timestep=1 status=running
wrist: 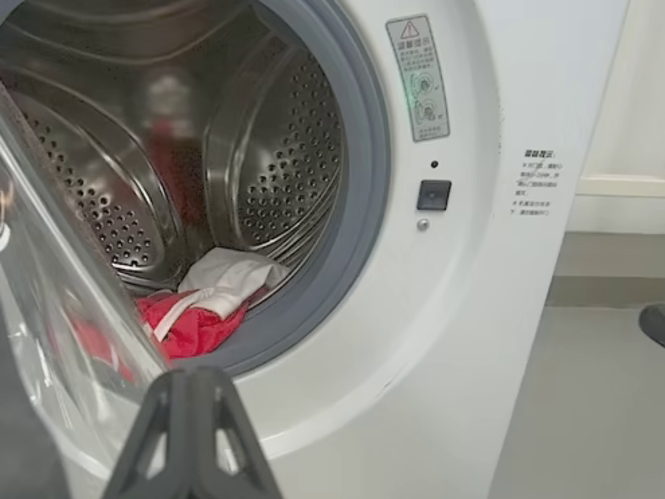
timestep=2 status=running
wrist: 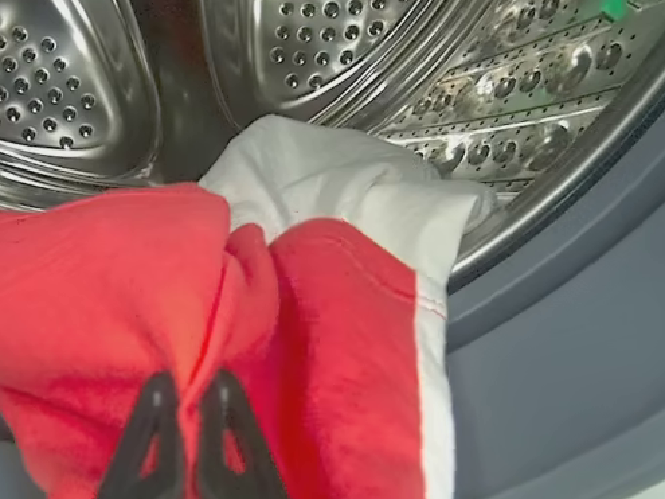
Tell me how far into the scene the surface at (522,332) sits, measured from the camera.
17.7 cm.
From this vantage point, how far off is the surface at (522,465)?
15.8 cm.
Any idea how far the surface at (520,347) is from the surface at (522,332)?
0.4 cm.
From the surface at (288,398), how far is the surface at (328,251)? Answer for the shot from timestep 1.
13.0 cm.
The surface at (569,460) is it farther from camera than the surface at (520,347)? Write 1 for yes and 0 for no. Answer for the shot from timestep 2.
0
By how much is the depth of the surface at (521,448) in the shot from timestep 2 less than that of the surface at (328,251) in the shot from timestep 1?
31.7 cm.
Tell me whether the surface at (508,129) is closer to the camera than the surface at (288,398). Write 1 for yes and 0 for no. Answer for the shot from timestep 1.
1
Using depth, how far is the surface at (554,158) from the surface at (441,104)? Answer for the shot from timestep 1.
8.2 cm.
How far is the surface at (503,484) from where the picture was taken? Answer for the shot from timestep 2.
15.6 cm.
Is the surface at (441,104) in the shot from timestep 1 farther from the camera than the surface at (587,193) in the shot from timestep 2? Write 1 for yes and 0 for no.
1
